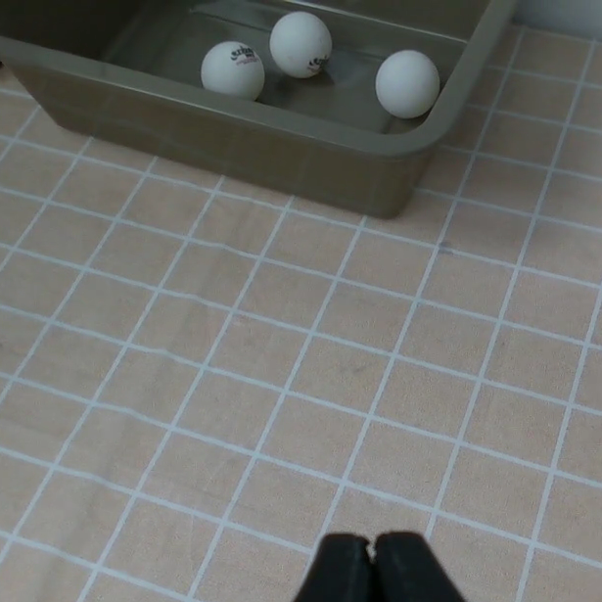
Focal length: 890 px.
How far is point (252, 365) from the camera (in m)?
0.479
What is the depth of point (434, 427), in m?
0.453
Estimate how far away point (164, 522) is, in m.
0.434
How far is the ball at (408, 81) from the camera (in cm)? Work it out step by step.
Real size ≈ 4.0 cm
Edge pixels: (408, 50), (408, 118)
Size in the image = 118 - 50 = 68 px
Distance from the camera = focal length · real size / size in the image = 890 · 4.0 / 68 = 52.4 cm
